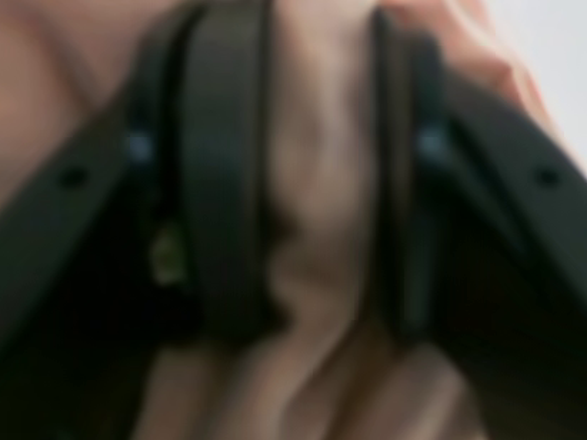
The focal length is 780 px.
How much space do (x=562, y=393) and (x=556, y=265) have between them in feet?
0.038

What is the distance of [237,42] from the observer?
0.306ft

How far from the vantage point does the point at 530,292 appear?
0.243ft

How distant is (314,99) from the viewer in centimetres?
10.0

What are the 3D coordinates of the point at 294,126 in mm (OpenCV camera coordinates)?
(0, -12, 99)

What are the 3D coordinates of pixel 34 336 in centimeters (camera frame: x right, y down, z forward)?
(-2.2, 1.0, 6.9)

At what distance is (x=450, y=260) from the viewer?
0.090 meters

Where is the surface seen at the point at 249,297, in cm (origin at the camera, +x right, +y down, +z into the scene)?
(-0.5, 0.9, 9.7)

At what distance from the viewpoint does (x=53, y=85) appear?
0.117m

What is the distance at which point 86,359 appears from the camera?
8.1 cm

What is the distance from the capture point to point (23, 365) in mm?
68

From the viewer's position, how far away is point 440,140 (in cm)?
8.7

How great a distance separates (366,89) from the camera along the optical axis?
100 mm
